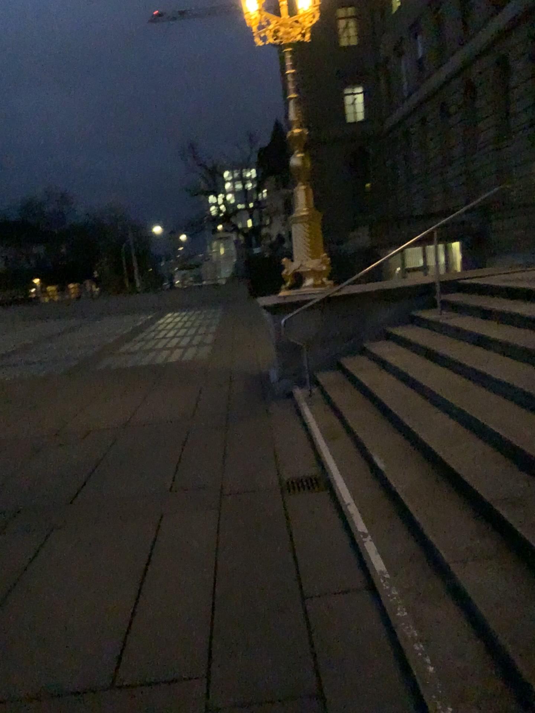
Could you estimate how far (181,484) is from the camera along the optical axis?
172 inches

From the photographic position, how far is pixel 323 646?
8.10ft

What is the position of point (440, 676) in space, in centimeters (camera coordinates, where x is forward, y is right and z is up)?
(207, 60, -114)

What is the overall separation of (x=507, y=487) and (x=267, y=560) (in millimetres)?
1296

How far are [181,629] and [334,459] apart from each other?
1.94 meters

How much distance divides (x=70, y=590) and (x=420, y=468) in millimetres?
2062

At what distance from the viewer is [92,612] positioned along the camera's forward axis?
2.86 m

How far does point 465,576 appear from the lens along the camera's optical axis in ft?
7.99

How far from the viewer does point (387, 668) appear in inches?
90.1

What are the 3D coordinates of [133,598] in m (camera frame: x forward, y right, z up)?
(2.94, -0.66, -1.24)

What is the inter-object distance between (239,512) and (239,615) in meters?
1.10

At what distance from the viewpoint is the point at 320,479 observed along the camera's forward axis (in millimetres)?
4270

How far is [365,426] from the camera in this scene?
468cm

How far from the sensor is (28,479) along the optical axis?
4715 millimetres

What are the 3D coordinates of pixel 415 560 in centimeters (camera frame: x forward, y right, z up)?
(282, 71, -100)

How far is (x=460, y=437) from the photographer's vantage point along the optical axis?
11.8 feet
